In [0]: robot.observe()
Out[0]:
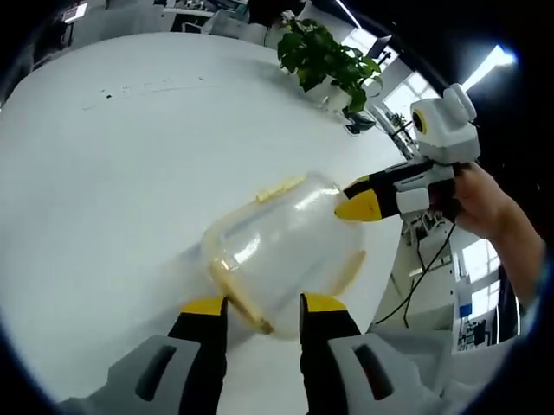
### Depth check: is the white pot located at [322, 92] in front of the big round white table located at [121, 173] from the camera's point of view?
Nope

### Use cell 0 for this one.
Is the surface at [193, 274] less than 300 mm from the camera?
Yep

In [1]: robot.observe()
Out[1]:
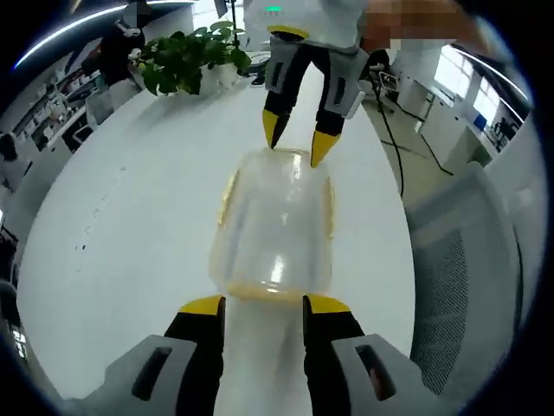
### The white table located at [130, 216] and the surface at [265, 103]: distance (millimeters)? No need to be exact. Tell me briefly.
It comes to 294 mm.

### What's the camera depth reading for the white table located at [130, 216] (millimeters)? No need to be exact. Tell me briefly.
About 259 mm from the camera.

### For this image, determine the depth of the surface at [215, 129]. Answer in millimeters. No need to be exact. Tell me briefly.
390 mm from the camera.

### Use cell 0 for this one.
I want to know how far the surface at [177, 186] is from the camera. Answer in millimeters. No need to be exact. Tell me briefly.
188 mm, roughly.

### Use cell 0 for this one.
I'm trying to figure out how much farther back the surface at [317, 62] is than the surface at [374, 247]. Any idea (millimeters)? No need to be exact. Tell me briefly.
Close to 65 mm.

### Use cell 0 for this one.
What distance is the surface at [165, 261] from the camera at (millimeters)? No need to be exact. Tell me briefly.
149 mm from the camera.

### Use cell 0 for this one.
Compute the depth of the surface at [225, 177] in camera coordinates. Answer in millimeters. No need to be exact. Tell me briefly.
I'd say 227 mm.

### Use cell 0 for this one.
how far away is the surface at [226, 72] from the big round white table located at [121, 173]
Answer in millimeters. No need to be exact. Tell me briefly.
I get 391 mm.

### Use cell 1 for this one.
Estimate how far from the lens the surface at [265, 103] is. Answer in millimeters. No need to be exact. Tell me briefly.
171 mm from the camera.

